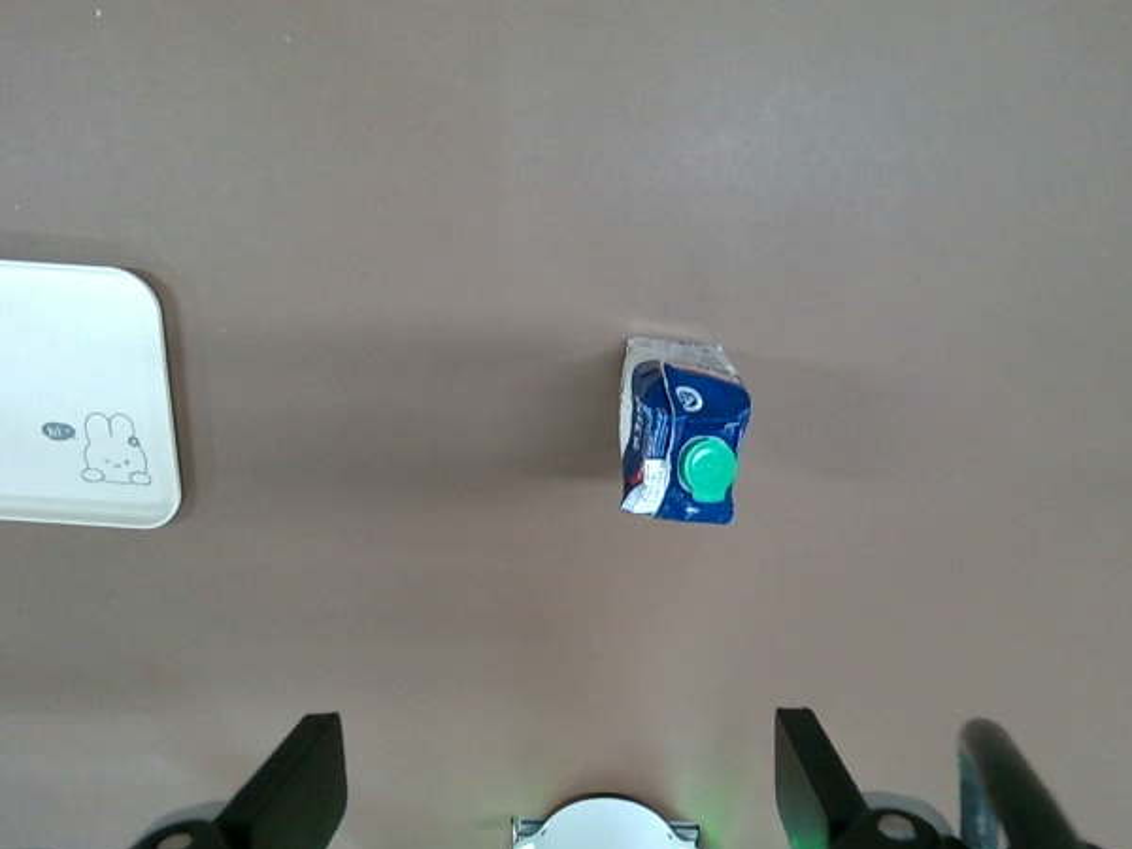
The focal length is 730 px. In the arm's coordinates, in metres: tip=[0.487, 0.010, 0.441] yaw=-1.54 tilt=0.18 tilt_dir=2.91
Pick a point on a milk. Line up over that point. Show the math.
Milk: pixel (682, 431)
Spot straight below the gripper: (614, 372)
Offset right in the picture ≈ 0.043 m
Offset up in the picture ≈ 0.000 m
Picture right, in the arm's axes = (cos(yaw), sin(yaw)) = (cos(-1.54), sin(-1.54)) = (0.031, -1.000)
Picture up, in the arm's axes = (-sin(yaw), cos(yaw)) = (1.000, 0.031)
Move = offset right · picture right + offset up · picture up = 0.043 · (0.031, -1.000) + 0.000 · (1.000, 0.031) = (0.001, -0.043) m
Target = tip + move = (0.487, 0.010) + (0.001, -0.043) = (0.488, -0.033) m
Distance to move = √(0.001² + (-0.043)²) = 0.043 m
Lined up already (within 0.02 m)? 0.043 ≥ 0.02, so no
